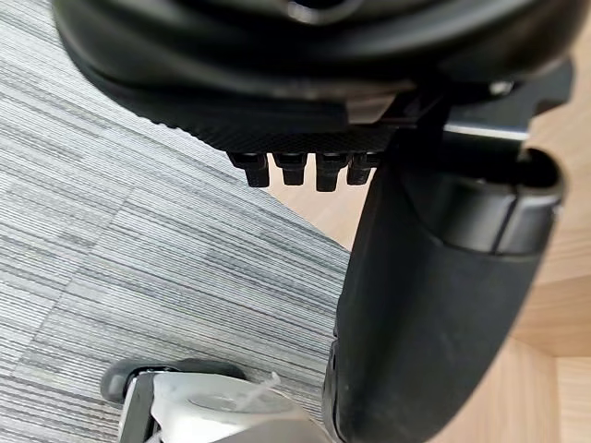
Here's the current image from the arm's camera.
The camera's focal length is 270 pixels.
### If you measured from the camera, would the spot at pixel (x=3, y=191) or the spot at pixel (x=340, y=141) be closer?
Options: the spot at pixel (x=3, y=191) | the spot at pixel (x=340, y=141)
the spot at pixel (x=340, y=141)

### How far is the spot at pixel (x=53, y=196) away from the spot at pixel (x=426, y=269)?
Options: 87 cm | 55 cm | 35 cm
55 cm

### How far from the camera would you say the spot at pixel (x=200, y=252) is?
Options: 22 cm | 222 cm | 103 cm | 48 cm
48 cm

### From the camera's point of view, which is nearer: the spot at pixel (x=426, y=269) or the spot at pixel (x=53, y=196)?
Options: the spot at pixel (x=426, y=269) | the spot at pixel (x=53, y=196)
the spot at pixel (x=426, y=269)

### Estimate the distance from the camera to the spot at pixel (x=164, y=204).
Options: 33 cm | 70 cm | 102 cm | 48 cm
48 cm

### Range to the spot at pixel (x=84, y=115)?
Options: 47 cm | 417 cm | 201 cm | 97 cm
47 cm

### How far does the spot at pixel (x=164, y=204) sit from the spot at pixel (x=340, y=141)?
Options: 98 cm | 49 cm
49 cm

